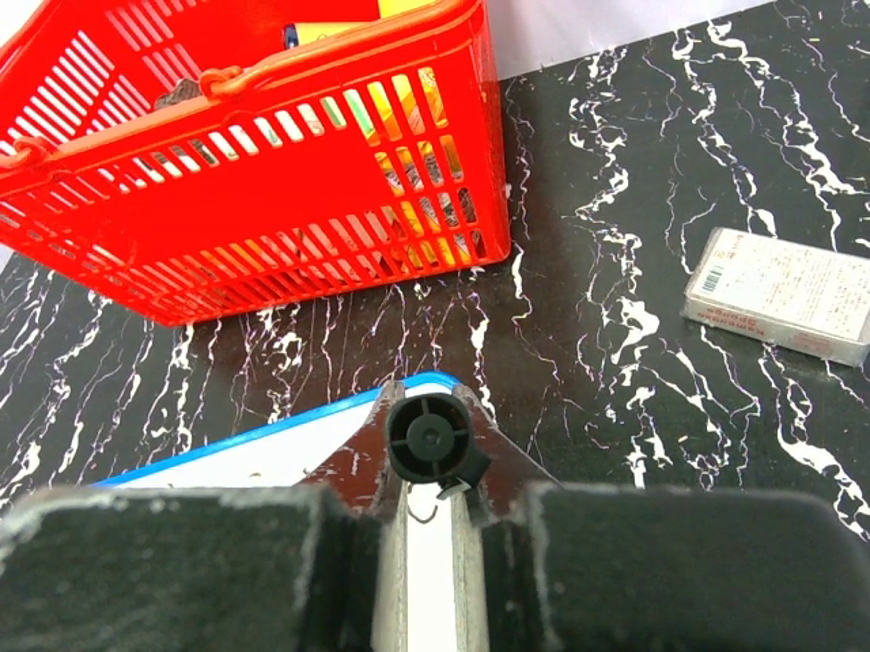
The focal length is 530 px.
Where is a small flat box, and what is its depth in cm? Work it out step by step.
Location: (782, 295)
Opposite edges: (772, 342), (793, 244)
Apparent span = √((793 − 772)² + (342 − 244)²) = 100 px
Physical span ≈ 7.1 cm
Depth = focal length × physical span / apparent span = 530 × 7.1 / 100 = 37.6 cm
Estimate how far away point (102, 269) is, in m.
0.46
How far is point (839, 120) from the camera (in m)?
0.44
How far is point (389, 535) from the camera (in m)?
0.07
